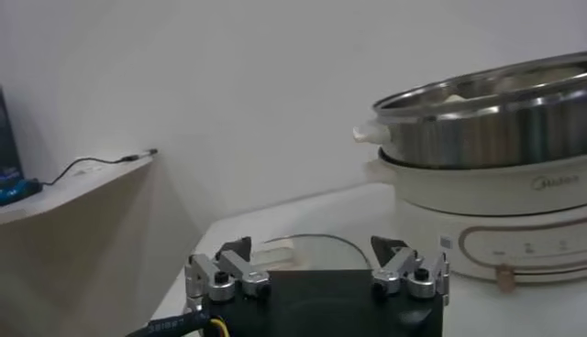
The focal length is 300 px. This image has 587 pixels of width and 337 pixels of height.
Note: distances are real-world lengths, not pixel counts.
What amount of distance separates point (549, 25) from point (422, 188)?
62.2cm

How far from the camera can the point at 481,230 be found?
1.074 feet

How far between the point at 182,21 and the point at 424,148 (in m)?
0.605

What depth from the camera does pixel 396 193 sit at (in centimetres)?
42.3

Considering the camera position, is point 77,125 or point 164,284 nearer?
point 77,125

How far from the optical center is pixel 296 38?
679 millimetres

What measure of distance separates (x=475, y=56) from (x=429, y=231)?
0.522m

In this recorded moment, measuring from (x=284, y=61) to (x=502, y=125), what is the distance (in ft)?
1.676

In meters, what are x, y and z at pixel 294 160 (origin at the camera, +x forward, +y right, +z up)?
(0.757, -0.004, 0.027)

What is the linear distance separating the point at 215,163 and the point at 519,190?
24.77 inches

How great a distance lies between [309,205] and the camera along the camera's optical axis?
28.55 inches

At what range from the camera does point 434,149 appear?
0.332 metres

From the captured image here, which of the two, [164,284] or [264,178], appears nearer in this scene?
[264,178]

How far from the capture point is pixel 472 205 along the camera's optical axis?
326 mm

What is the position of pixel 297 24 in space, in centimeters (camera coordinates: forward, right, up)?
(67.1, 0.3, 32.9)

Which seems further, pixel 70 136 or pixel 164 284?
pixel 164 284

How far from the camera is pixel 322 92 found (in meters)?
0.710

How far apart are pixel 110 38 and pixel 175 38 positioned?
0.494ft

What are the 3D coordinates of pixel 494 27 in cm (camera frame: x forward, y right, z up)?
(67.0, 44.6, 32.2)

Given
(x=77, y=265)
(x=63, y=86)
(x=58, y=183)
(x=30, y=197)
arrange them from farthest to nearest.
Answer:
(x=77, y=265), (x=63, y=86), (x=58, y=183), (x=30, y=197)

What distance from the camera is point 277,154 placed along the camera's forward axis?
75.2 cm

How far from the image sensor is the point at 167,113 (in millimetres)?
727

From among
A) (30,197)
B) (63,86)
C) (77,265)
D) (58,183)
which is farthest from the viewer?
(77,265)
